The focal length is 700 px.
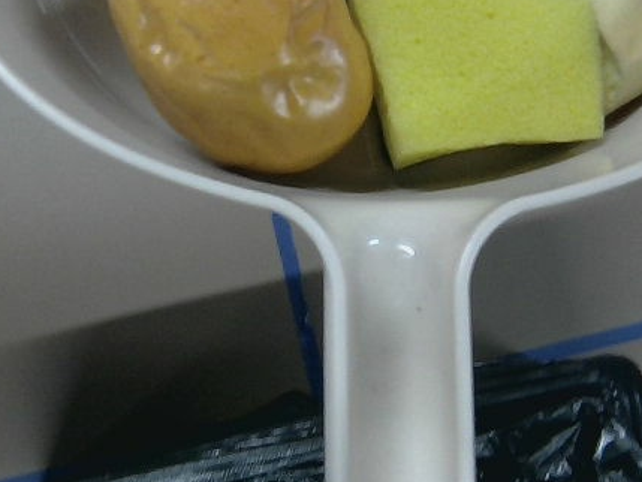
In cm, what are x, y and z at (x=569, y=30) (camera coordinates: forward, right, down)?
(18.9, 6.7, -5.7)

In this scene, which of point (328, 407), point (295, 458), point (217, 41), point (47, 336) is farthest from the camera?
point (47, 336)

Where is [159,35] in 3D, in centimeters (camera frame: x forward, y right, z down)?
(18.0, -4.1, -5.2)

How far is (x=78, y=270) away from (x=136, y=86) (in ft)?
0.720

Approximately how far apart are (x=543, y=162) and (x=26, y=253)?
12.17 inches

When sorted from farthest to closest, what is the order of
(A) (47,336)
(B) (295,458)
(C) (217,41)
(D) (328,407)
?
1. (A) (47,336)
2. (B) (295,458)
3. (C) (217,41)
4. (D) (328,407)

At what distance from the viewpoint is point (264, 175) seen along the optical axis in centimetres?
18.9

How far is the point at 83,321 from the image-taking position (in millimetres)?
399

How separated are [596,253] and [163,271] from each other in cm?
25.9

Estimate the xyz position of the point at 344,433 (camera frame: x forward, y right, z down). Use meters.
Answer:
(0.142, 0.005, 0.040)

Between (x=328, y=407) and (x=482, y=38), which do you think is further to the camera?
(x=482, y=38)

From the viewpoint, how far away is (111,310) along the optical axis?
40.0cm

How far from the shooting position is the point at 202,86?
17.7cm

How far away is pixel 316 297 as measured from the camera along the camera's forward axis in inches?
16.10

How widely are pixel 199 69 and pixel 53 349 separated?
0.896ft

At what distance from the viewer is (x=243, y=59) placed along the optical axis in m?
0.175

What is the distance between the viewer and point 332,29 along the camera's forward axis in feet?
0.590

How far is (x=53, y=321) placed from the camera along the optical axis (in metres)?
0.398

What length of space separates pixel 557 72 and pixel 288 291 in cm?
24.7

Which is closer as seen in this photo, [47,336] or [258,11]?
[258,11]

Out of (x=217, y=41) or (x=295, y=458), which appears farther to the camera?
(x=295, y=458)

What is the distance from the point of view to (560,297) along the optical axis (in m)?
0.416

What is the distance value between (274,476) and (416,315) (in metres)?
0.236
